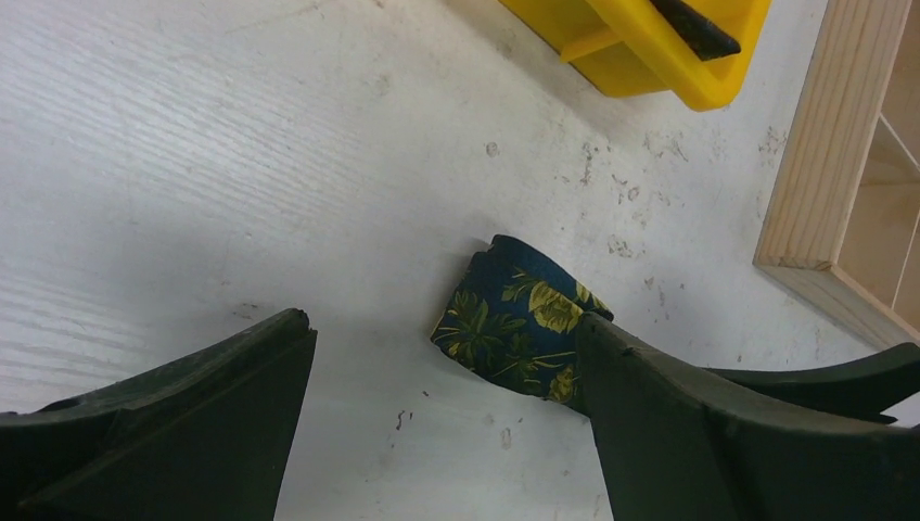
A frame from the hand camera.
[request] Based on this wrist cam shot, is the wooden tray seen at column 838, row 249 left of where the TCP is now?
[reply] no
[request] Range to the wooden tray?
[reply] Maybe 29.9 centimeters.
